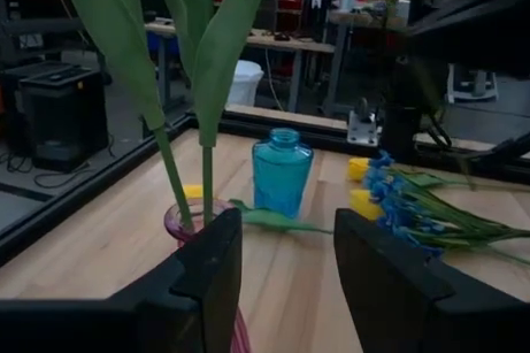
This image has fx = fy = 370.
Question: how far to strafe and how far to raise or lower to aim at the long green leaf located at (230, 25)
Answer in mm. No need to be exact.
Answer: 22 mm left, 56 mm up

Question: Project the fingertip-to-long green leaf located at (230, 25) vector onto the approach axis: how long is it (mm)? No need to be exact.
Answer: 61 mm

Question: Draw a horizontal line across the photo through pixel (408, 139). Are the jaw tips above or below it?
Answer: below

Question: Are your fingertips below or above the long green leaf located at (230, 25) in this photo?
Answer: below

